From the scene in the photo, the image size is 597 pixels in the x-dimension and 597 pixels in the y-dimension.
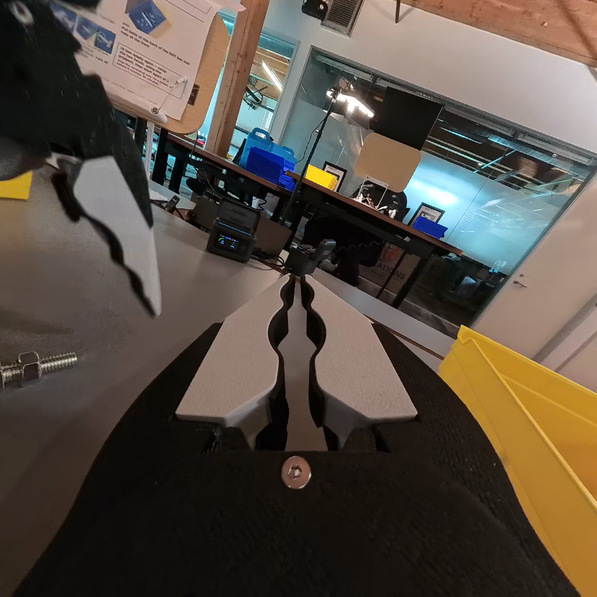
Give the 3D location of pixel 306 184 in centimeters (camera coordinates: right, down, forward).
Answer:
(5.5, -75.9, 166.7)

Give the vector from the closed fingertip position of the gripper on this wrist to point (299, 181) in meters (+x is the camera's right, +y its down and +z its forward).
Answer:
(0.009, -0.727, 1.434)

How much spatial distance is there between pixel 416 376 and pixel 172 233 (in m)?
0.47

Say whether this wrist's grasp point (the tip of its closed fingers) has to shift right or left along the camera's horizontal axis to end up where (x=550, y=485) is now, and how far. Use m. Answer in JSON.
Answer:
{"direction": "right", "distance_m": 0.107}

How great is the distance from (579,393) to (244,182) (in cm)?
192.5

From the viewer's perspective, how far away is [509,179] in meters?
3.11

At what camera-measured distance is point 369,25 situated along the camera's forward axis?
9.898ft

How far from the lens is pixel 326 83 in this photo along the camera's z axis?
11.234ft

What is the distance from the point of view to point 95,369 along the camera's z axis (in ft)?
0.55

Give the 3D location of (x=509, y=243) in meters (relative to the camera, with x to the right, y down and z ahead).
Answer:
(2.761, -0.714, 3.278)

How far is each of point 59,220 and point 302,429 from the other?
15.20 inches

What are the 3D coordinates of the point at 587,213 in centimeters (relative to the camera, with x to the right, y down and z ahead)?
(339.8, -99.5, 294.2)

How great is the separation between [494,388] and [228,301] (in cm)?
27.1

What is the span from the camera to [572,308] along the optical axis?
3.23 metres

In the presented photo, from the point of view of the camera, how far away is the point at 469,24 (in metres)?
2.75

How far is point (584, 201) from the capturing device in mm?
2924

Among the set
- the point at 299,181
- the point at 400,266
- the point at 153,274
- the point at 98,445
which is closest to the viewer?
the point at 98,445

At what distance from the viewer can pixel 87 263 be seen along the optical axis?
0.26 metres

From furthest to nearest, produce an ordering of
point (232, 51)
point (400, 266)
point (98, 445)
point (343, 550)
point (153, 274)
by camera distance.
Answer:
point (400, 266)
point (232, 51)
point (153, 274)
point (98, 445)
point (343, 550)

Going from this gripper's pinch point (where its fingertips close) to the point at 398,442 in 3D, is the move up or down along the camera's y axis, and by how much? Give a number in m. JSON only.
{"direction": "down", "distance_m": 0.047}

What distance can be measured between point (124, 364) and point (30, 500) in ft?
0.28

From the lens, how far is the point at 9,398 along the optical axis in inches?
5.25

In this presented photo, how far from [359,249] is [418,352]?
1.32m

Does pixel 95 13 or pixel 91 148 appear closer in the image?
pixel 91 148

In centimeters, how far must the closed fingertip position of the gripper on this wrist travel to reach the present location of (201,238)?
38.6

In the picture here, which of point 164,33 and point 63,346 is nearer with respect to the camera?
point 63,346

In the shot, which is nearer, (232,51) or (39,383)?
(39,383)
